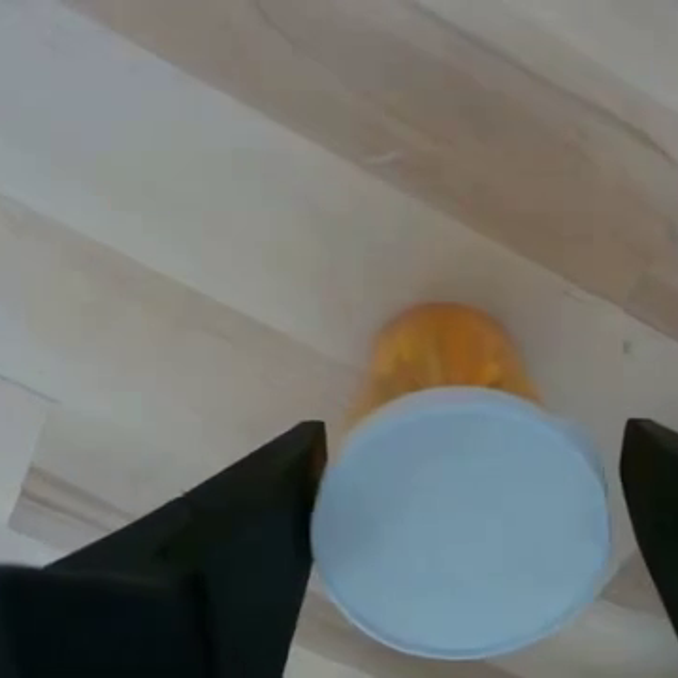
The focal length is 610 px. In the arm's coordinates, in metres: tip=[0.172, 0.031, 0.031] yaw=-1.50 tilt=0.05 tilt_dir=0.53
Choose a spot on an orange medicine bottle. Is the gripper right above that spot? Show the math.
Orange medicine bottle: pixel (441, 349)
Where the gripper would land: (479, 443)
Gap right in the image ~ -0.007 m
Gap up in the image ~ 0.012 m
Image right, in the arm's axes = (cos(yaw), sin(yaw)) = (cos(-1.50), sin(-1.50)) = (0.071, -0.997)
Image up, in the arm's axes = (-sin(yaw), cos(yaw)) = (0.997, 0.071)
Move = gap right * image right + gap up * image up = -0.007 * (0.071, -0.997) + 0.012 * (0.997, 0.071) = (0.011, 0.008) m
New position = tip + move = (0.172, 0.031) + (0.011, 0.008) = (0.183, 0.039) m
Length of the move = sqrt(0.011**2 + 0.008**2) = 0.014 m
Lined up (within 0.02 m)? 0.014 < 0.02, so yes
